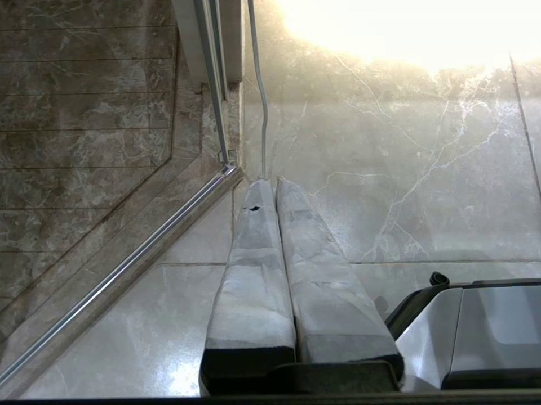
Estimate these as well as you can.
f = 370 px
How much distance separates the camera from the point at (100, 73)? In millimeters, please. 681 millimeters
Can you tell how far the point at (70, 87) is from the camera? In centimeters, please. 66.6 centimeters
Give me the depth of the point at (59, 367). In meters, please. 0.547 meters
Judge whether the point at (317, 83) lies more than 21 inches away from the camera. Yes
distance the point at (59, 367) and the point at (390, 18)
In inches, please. 35.0 inches
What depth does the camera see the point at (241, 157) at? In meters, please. 0.653 meters
